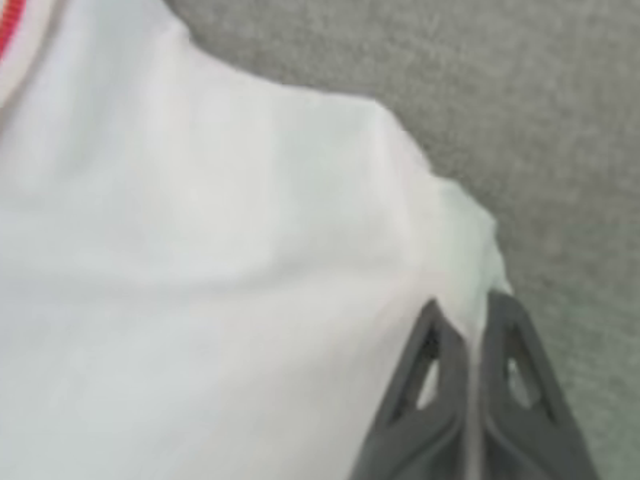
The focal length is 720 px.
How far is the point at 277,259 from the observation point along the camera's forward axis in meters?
0.106

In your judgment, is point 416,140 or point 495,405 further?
point 416,140

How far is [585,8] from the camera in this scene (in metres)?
0.113

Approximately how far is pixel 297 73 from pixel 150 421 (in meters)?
0.057

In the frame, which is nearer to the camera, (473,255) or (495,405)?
(495,405)

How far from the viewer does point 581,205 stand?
110 mm

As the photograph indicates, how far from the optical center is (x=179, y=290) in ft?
0.355

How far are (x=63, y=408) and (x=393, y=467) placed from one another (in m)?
0.058

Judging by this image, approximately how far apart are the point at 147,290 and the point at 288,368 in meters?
0.023

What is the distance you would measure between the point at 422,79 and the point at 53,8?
0.054m

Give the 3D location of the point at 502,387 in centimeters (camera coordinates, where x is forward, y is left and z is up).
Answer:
(7.9, -2.1, -1.7)

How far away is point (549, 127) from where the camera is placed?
0.112 meters

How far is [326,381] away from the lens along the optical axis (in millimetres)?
103

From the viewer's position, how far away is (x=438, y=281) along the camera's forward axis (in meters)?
0.102

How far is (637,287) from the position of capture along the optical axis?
0.355ft

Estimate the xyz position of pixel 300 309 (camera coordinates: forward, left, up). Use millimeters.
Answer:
(105, 3, -10)

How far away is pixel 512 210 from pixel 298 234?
3.4 cm

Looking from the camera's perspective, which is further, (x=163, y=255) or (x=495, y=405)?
(x=163, y=255)

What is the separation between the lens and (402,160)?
0.344 ft

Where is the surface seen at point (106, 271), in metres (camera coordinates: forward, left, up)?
(0.110, 0.030, -0.004)
